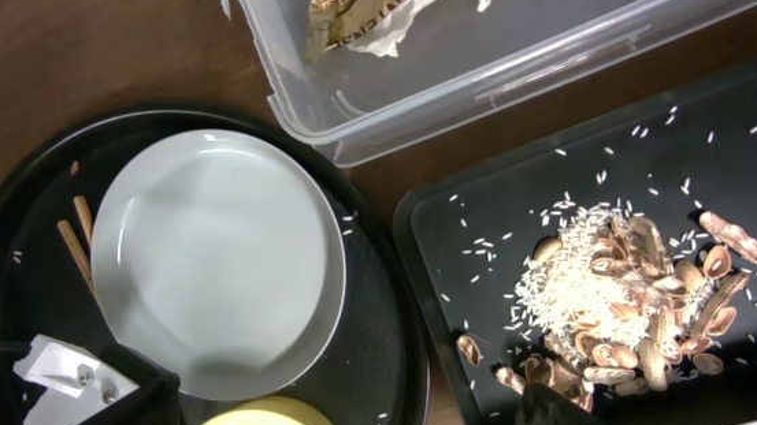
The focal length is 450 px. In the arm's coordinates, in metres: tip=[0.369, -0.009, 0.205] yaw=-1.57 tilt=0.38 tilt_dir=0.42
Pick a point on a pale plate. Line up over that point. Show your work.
Pale plate: at (216, 254)
Going straight down, the gripper lands at: (395, 270)
Error right in the image ≈ -0.129 m
Error up in the image ≈ 0.006 m
Image right, in the arm's axes = (cos(yaw), sin(yaw)) = (cos(-1.57), sin(-1.57)) = (0.001, -1.000)
Image up, in the arm's axes = (-sin(yaw), cos(yaw)) = (1.000, 0.001)
Move = error right * image right + error up * image up = -0.129 * (0.001, -1.000) + 0.006 * (1.000, 0.001) = (0.006, 0.129) m
New position = tip + move = (0.369, -0.009) + (0.006, 0.129) = (0.375, 0.120) m
Length of the move = sqrt(0.006^2 + 0.129^2) = 0.129 m
Lined up to begin with (within 0.02 m)? 0.129 >= 0.02, so no
